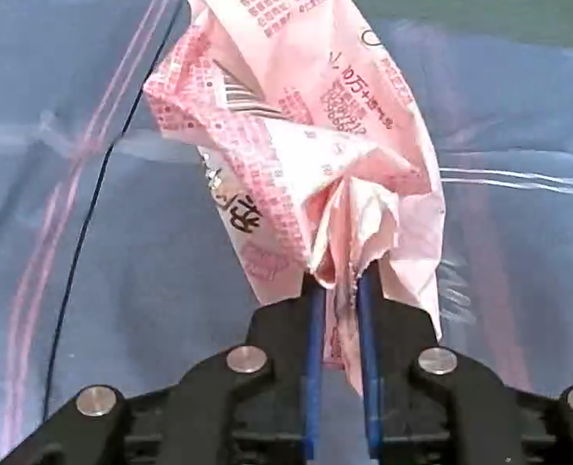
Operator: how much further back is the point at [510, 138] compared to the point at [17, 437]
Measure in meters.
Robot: 0.207 metres
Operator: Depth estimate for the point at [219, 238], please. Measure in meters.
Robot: 0.367 metres
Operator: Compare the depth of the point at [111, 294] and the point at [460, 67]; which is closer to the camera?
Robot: The point at [111, 294]
